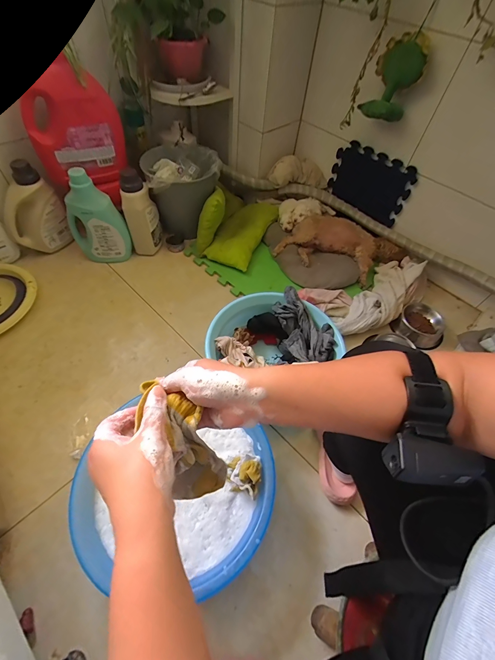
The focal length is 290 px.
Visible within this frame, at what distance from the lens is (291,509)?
0.638 meters

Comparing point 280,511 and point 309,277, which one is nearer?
point 280,511

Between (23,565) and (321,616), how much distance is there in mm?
557

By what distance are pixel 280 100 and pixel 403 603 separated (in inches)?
50.13

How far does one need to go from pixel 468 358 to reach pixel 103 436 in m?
0.332

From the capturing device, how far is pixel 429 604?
300 mm

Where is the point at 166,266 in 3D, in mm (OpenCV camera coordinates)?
(-291, -226, 1039)

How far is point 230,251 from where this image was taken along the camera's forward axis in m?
1.046

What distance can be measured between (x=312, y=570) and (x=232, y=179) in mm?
1261

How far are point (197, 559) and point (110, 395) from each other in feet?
1.392

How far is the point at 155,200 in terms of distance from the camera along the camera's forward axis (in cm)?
100.9

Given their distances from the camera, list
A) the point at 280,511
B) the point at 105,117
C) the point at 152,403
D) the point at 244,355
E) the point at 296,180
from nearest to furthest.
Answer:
the point at 152,403
the point at 280,511
the point at 244,355
the point at 105,117
the point at 296,180

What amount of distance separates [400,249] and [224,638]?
119.0 centimetres

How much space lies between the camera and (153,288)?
979mm

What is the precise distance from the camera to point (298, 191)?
1.184 metres

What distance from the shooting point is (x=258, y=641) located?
52.0 cm

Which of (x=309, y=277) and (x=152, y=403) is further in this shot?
(x=309, y=277)

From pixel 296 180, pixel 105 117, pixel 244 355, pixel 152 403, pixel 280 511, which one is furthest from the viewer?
pixel 296 180

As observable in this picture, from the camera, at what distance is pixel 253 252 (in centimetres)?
110.8

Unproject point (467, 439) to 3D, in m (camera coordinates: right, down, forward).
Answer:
(0.197, 0.099, 0.261)

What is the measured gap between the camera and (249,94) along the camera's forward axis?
3.196 ft

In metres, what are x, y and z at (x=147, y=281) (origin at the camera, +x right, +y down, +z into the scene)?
(-0.340, -0.164, 0.992)

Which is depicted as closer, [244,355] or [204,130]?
[244,355]
